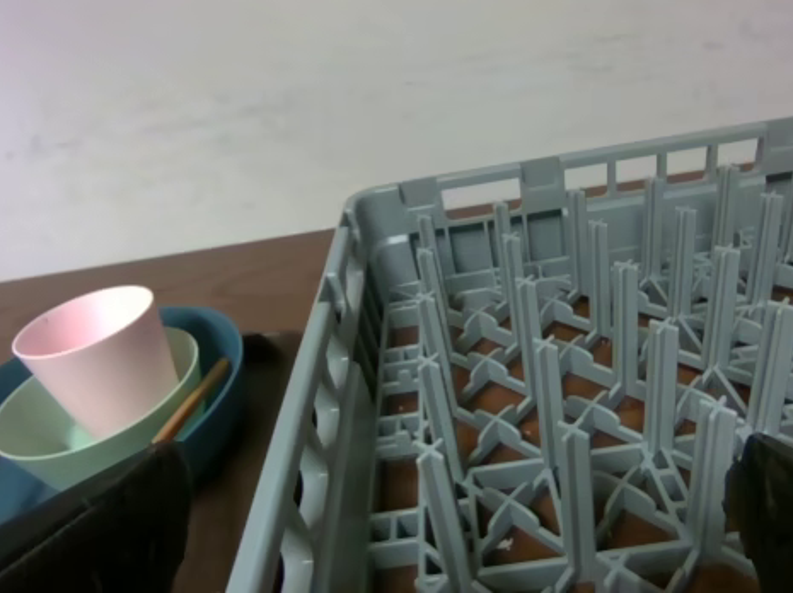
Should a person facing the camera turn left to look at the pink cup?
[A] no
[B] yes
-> [A] no
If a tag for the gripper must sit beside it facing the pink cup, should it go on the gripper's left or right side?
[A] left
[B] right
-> [A] left
